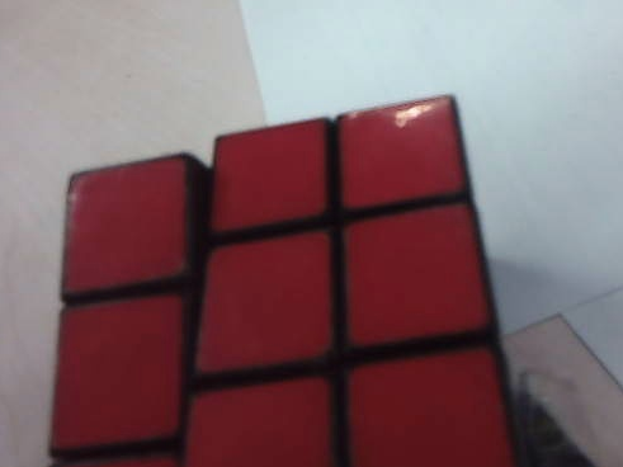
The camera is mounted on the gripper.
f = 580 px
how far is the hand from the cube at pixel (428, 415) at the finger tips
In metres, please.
The straight-line distance between the gripper tips and the cube at pixel (428, 415) is 0.035 metres.
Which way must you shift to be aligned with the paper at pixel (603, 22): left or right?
The paper at pixel (603, 22) lies to the gripper's right.
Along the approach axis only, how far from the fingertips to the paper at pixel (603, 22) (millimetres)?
Along where the gripper points, the separation between its tips and the paper at pixel (603, 22) is 96 millimetres.
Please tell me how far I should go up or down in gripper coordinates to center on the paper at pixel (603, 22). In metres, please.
The gripper's vertical error to the paper at pixel (603, 22), expressed in its own frame, is 0.036 metres up.
